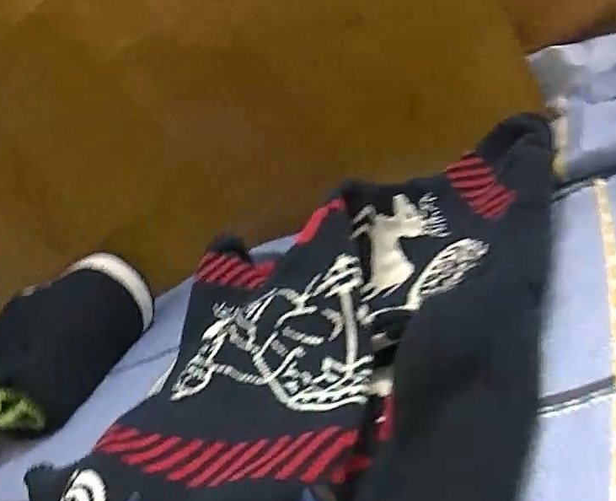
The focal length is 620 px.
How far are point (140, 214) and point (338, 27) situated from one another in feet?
0.71

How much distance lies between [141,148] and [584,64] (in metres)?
0.32

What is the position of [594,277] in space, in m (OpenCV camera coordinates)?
(0.108, 0.006, 0.218)

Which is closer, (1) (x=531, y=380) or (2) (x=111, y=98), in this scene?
(1) (x=531, y=380)

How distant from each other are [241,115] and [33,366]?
223 mm

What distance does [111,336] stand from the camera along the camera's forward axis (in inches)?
17.97

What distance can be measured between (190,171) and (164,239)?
0.218 feet

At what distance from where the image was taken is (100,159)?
469 millimetres

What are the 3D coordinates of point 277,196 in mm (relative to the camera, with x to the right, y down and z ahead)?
(-21, -38, 447)

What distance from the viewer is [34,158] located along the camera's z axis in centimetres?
48.5

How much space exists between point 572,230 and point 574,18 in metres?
0.17

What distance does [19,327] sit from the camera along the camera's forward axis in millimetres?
409

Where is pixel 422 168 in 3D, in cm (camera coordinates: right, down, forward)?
(7.7, -5.6, 41.3)

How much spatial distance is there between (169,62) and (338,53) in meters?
0.12

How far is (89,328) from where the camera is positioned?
439mm

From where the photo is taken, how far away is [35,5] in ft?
1.38

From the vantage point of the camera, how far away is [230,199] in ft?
1.50

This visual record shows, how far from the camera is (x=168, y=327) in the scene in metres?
0.46

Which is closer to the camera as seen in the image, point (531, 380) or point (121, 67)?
point (531, 380)

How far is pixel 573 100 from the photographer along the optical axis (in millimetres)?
354
